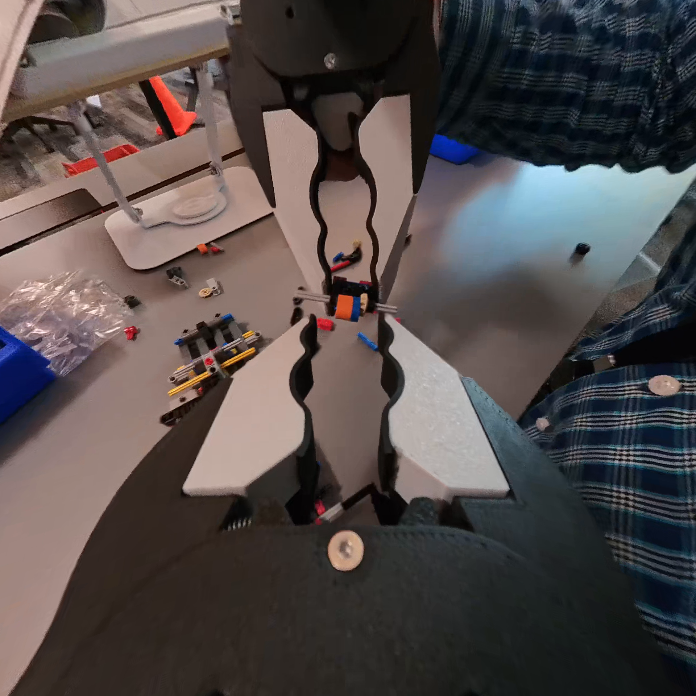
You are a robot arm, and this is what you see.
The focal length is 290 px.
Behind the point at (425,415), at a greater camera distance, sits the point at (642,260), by 97.6 centimeters.
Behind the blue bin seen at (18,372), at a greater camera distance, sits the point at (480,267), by 8.5 centimeters.
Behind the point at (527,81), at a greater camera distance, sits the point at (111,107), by 302.3 centimeters.
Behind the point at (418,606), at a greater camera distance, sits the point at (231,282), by 28.1 centimeters.
